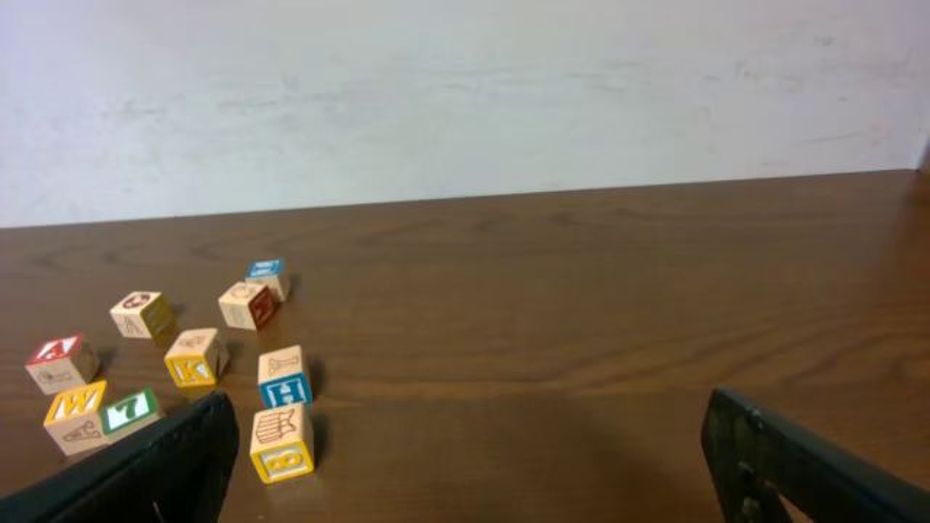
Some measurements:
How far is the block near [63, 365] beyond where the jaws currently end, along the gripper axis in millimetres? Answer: 204mm.
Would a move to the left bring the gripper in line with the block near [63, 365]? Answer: Yes.
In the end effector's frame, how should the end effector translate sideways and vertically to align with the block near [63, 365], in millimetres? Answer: 291mm left / 141mm down.
